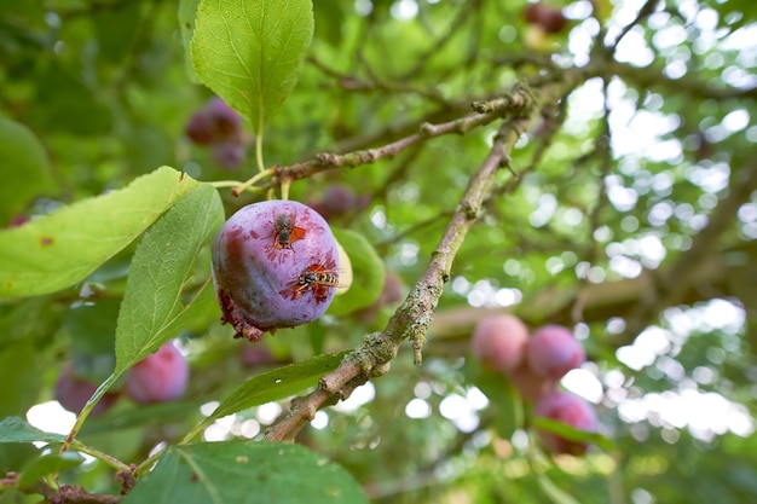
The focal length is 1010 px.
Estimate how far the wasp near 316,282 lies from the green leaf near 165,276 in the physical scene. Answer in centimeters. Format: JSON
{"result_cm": 4.3}
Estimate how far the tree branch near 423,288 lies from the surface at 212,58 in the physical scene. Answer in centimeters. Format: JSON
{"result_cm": 10.3}
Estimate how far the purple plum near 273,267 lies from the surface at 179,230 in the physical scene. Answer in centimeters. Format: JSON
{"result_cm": 3.0}
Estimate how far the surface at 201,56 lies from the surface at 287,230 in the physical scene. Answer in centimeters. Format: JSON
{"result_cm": 6.7}
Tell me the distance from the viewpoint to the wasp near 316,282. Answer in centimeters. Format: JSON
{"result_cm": 28.2}
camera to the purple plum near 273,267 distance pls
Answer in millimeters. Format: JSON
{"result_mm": 276}
